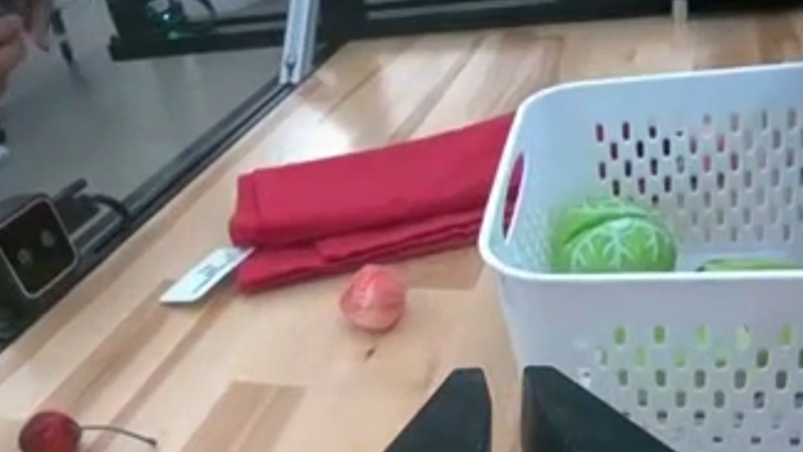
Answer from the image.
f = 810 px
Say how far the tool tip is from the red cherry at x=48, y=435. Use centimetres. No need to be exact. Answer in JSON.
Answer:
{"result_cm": 27}
